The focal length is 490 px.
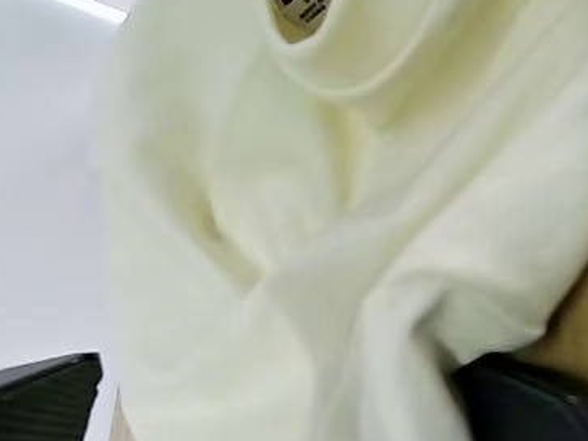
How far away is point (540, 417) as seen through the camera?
2.54 inches

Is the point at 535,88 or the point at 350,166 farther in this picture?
the point at 350,166

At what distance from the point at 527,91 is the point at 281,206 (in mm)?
64

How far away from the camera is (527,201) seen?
7.7cm

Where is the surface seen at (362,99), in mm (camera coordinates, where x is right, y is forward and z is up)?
(14, 110, 25)

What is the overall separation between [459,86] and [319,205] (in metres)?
0.040

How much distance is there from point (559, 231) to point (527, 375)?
22 millimetres

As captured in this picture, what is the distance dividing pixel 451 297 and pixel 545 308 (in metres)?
0.014

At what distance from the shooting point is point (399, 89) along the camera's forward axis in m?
0.105

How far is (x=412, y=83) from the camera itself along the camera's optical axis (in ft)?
0.339

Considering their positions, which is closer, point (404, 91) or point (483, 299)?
point (483, 299)

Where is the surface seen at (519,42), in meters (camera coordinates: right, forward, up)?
(0.038, 0.093, 0.030)

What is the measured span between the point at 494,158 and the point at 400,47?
0.107ft

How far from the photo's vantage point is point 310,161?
12.7 cm

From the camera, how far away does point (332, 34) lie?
0.110m

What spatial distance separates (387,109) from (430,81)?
0.033ft

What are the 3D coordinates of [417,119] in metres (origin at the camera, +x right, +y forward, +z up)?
(0.024, 0.103, 0.019)

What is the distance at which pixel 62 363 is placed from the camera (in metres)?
0.082

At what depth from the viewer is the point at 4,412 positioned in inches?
2.48

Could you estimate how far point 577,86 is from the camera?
0.262ft
